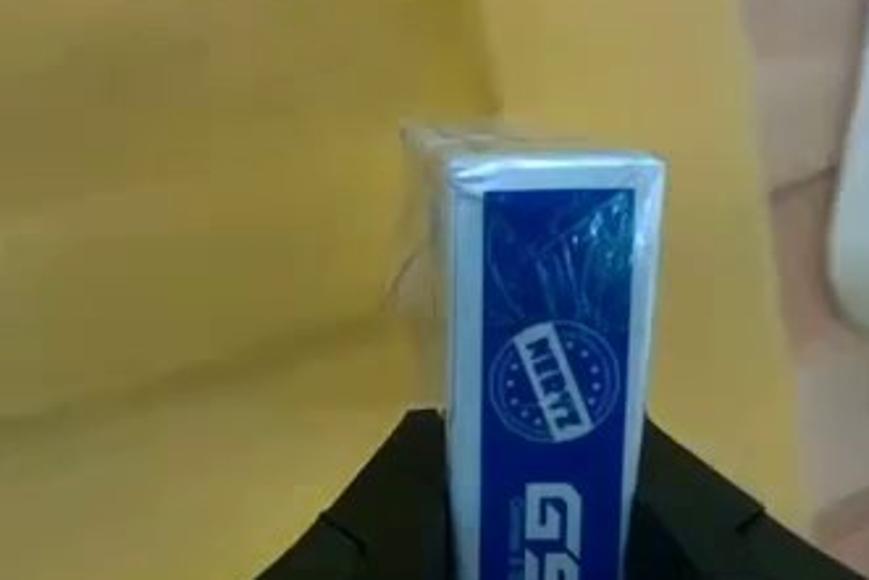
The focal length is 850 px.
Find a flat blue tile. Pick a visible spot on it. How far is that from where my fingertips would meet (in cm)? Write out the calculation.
Where the fingertips would meet: pixel (506, 442), depth: about 11.0 cm
Flat blue tile: pixel (552, 313), depth: about 6.9 cm
Forward = object depth - fingertip depth = 6.9 - 11.0 = -4.1 cm
Right of the fingertips: about 0.0 cm
Down from the fingertips: about -1.7 cm
Distance = sqrt(forward^2 + right^2 + down^2) = sqrt((-4.1)^2 + 0.0^2 + (-1.7)^2) = 4.4 cm
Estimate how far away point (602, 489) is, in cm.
7.2
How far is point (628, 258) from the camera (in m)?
0.07
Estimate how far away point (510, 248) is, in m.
0.07
